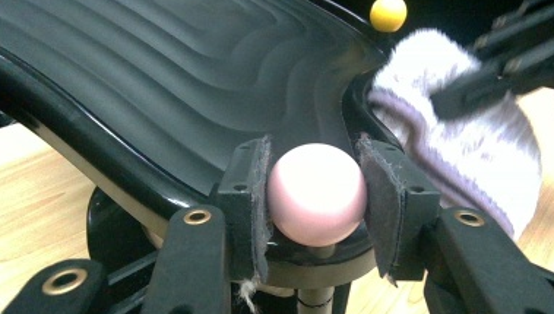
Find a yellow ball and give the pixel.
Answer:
(388,10)

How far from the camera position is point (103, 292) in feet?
0.192

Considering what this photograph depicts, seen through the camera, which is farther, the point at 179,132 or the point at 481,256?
the point at 179,132

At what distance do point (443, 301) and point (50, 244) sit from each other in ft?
0.948

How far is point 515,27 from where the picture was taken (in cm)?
19.6

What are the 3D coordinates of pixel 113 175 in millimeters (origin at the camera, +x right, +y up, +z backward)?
(-63, -7, -123)

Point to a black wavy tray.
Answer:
[157,76]

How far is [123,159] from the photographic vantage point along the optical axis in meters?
0.130

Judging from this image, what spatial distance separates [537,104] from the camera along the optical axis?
15.87 inches

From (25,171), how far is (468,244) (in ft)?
1.325

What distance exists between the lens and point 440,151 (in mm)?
189

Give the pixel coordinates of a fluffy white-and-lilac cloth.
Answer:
[464,135]

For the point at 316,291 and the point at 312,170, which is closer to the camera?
the point at 312,170

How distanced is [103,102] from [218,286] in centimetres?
12.6

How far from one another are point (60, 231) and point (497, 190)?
0.322 metres

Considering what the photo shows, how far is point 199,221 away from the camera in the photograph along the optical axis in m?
0.071

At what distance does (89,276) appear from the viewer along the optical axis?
0.058 m

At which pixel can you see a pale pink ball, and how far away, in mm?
[315,193], 89 mm

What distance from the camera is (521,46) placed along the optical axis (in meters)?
0.197

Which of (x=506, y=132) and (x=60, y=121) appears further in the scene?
(x=506, y=132)

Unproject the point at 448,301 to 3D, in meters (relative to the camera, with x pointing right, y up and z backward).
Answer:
(0.035, -0.029, -0.063)
